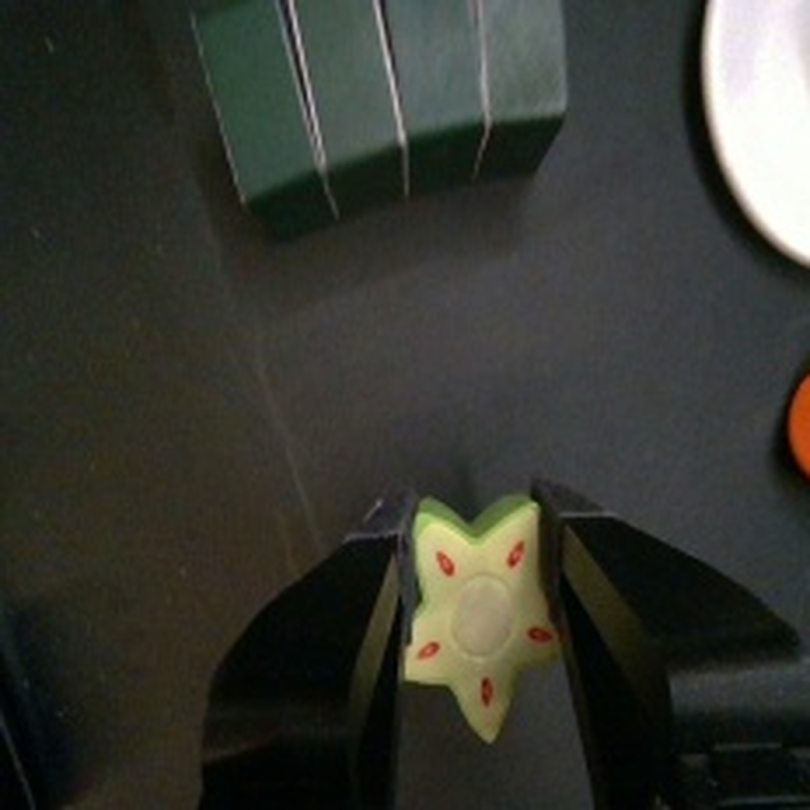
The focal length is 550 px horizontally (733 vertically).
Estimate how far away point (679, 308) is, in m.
0.184
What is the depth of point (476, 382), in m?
0.181
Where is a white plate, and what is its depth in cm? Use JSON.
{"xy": [794, 113], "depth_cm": 18.0}
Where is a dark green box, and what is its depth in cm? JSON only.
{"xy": [246, 54], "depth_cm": 13.6}
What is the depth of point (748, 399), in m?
0.186
